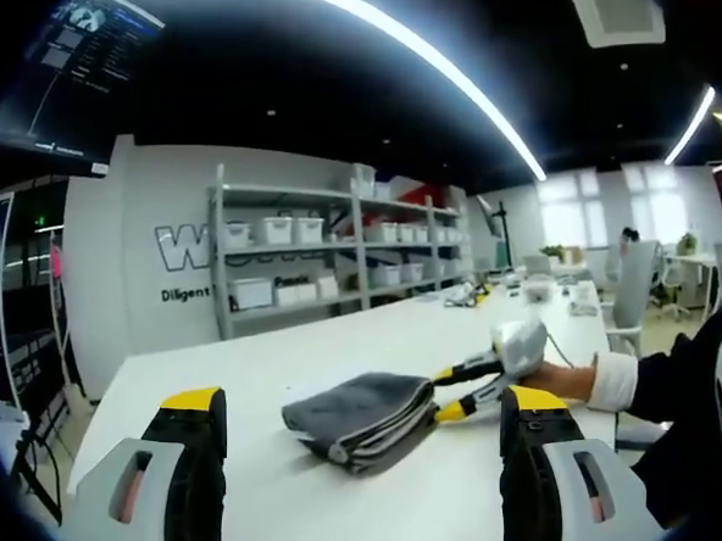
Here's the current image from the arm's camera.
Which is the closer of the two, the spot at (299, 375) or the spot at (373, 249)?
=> the spot at (299, 375)
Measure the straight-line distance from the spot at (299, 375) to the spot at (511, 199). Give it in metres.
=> 6.19 m
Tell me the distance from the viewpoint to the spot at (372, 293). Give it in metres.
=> 3.03 m
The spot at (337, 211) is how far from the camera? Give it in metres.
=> 3.38 m
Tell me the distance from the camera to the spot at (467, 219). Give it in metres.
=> 5.11 m
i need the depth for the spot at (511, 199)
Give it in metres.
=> 5.17 m
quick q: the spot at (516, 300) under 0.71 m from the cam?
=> no
